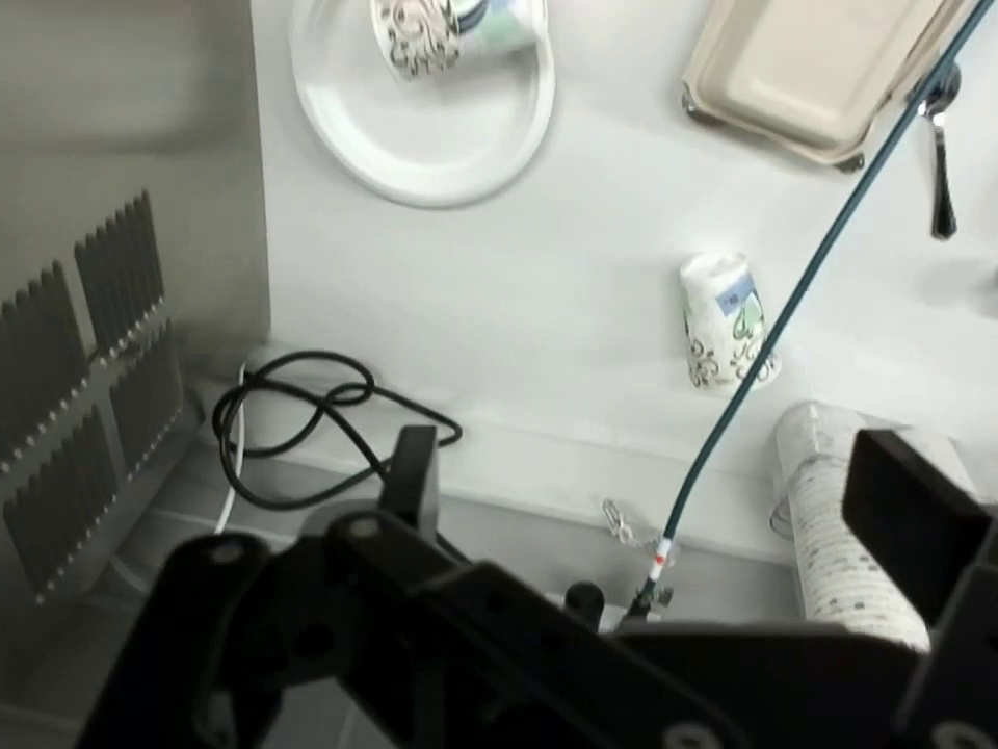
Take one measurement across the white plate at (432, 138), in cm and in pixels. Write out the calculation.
Physical size ≈ 21.6 cm
Edge pixels: (296, 82), (543, 137)
Size in pixels = √((543 − 296)² + (137 − 82)²) = 253 px
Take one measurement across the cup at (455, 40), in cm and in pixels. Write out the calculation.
Physical size ≈ 13.4 cm
Edge pixels: (376, 40), (542, 40)
Size in pixels = 542 − 376 = 166 px
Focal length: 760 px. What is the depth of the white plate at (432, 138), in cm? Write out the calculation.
Depth = focal length × physical size ÷ size in pixels = 760 × 21.6 ÷ 253 = 64.9 cm
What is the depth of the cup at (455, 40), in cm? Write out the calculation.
Depth = focal length × physical size ÷ size in pixels = 760 × 13.4 ÷ 166 = 61.3 cm
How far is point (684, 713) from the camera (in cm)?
7.2
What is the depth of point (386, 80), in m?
0.66
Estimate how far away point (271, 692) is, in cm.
11.2
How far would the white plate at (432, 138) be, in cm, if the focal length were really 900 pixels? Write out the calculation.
Depth = focal length × physical size ÷ size in pixels = 900 × 21.6 ÷ 253 = 76.8 cm
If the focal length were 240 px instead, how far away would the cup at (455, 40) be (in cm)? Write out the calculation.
Depth = focal length × physical size ÷ size in pixels = 240 × 13.4 ÷ 166 = 19.4 cm
